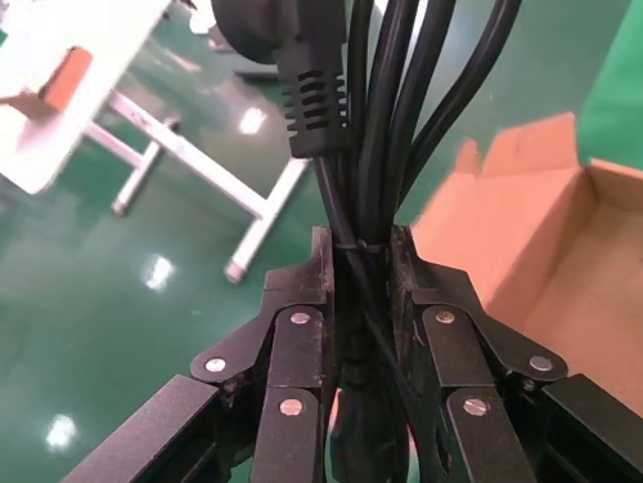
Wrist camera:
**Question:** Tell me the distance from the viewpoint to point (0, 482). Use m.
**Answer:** 1.870 m

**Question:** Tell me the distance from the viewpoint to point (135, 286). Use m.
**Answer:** 1.962 m

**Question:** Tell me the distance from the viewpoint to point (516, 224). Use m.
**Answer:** 0.422 m

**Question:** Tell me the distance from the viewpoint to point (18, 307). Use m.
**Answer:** 2.334 m

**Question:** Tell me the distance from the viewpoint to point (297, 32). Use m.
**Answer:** 0.134 m

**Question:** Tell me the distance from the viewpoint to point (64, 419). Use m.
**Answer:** 1.841 m

